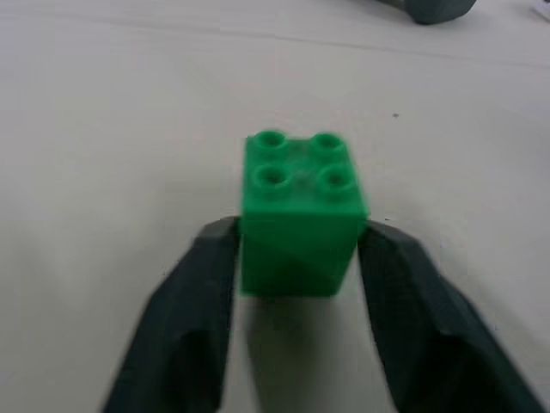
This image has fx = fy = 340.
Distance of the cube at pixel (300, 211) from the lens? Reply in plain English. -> Around 8 centimetres.
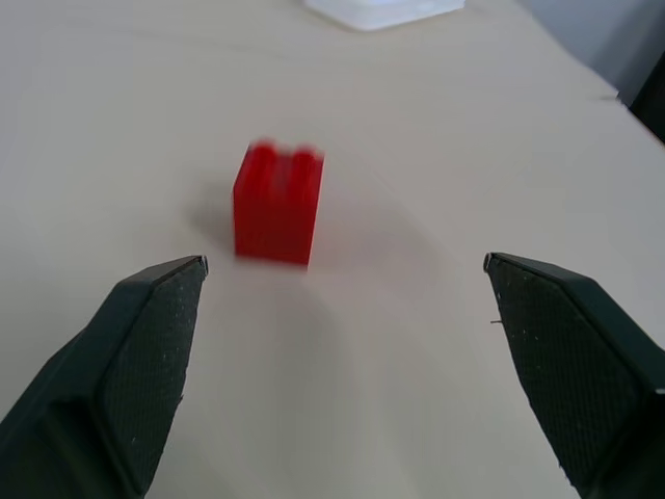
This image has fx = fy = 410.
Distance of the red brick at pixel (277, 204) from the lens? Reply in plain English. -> Around 15 centimetres.
